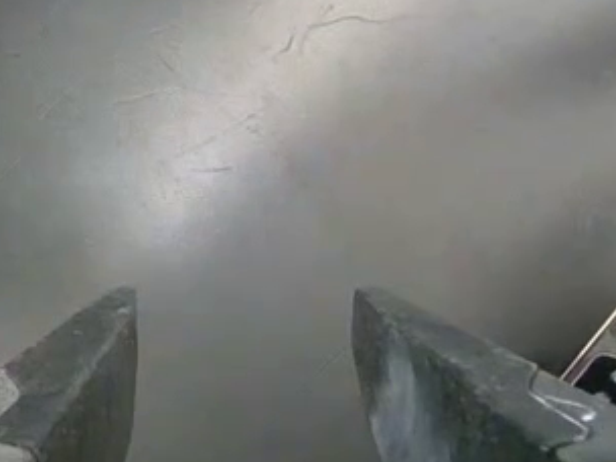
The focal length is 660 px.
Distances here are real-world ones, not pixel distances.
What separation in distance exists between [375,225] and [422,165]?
4.6cm

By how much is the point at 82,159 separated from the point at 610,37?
34.1cm

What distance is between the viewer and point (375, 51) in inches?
14.84

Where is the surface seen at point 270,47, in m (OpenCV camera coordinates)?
(-0.021, -0.098, 0.350)

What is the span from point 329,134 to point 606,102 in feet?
0.64

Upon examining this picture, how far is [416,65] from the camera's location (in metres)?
0.39

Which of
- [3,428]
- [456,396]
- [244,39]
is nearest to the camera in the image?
[3,428]

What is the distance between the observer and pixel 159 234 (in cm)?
32.7

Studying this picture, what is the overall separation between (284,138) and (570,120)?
19.1 cm

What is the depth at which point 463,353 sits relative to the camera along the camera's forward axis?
84 mm

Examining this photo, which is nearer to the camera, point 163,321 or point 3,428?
point 3,428

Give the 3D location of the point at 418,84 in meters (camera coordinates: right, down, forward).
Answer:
(0.061, -0.085, 0.389)

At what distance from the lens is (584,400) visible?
2.87 inches

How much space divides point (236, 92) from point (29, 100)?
0.349 feet

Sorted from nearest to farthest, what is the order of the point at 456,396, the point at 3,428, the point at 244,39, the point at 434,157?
the point at 3,428 < the point at 456,396 < the point at 244,39 < the point at 434,157

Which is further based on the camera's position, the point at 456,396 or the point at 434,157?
the point at 434,157

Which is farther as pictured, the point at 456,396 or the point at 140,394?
the point at 140,394

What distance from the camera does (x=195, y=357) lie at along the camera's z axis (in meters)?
0.34

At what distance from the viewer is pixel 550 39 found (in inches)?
16.84

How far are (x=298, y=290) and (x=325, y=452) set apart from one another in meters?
0.09

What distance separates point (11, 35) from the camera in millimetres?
293

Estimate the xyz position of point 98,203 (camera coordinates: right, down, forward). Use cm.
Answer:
(-10.4, -1.3, 31.4)

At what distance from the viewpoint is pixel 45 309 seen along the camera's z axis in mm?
304
